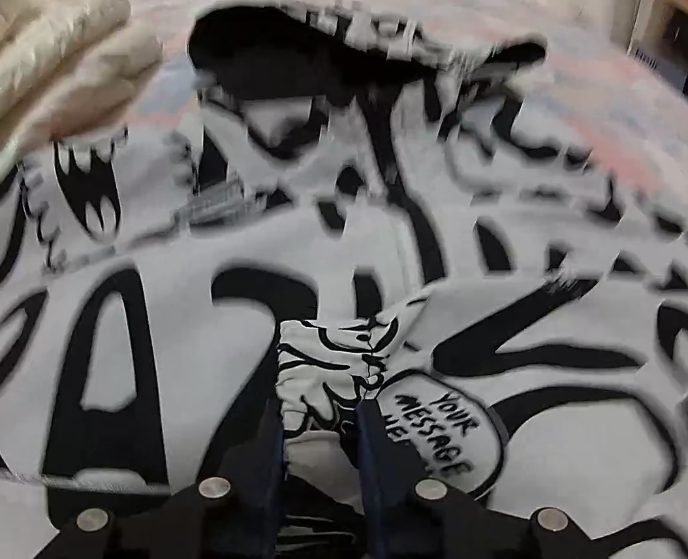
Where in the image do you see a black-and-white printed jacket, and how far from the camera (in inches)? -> column 108, row 340, 5 in
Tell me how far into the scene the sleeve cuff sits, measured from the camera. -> Approximately 5 in
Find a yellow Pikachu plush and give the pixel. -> No yellow Pikachu plush visible
